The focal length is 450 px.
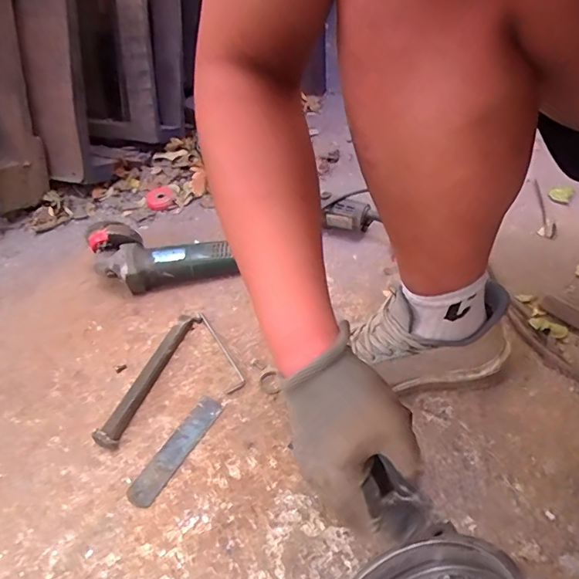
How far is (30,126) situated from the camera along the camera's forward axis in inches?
42.69

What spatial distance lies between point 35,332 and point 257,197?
24.33 inches

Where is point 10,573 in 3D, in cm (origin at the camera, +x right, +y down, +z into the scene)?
(-31.1, 31.6, 50.3)

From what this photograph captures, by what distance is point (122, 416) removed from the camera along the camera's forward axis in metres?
0.616

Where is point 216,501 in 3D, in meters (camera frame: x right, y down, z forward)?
(-0.087, 0.253, 0.538)

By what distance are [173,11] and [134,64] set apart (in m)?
0.158

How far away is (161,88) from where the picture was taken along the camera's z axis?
3.724 feet

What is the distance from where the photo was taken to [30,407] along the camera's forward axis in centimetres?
66.9

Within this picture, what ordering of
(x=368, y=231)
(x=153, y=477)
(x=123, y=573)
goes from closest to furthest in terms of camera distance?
(x=123, y=573)
(x=153, y=477)
(x=368, y=231)

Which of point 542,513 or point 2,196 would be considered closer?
point 542,513

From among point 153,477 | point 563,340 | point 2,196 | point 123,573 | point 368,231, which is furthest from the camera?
point 2,196

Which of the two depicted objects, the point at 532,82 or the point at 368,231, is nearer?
the point at 532,82

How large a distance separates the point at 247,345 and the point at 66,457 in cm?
28.8

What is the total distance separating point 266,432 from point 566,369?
1.380ft

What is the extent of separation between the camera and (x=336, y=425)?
0.315m

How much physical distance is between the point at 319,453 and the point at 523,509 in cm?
32.9

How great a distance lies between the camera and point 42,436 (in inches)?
24.73

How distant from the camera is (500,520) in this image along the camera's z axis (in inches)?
19.53

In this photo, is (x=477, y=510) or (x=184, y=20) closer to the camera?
(x=477, y=510)

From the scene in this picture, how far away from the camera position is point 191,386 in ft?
2.165

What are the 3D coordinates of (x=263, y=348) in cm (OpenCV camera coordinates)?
(-4.0, 9.1, 69.9)

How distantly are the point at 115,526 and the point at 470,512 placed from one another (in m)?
0.406

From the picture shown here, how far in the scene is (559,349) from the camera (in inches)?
25.38
